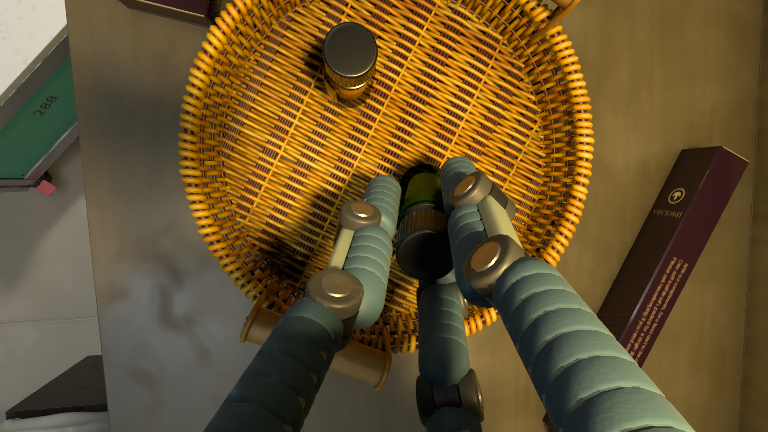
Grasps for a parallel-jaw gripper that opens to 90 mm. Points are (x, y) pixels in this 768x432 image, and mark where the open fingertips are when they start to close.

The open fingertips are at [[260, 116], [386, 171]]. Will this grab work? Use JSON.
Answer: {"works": false, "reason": "misses"}

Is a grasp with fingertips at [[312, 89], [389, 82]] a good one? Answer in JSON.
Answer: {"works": true}

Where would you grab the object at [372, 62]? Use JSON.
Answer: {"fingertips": [[303, 69], [395, 76]]}

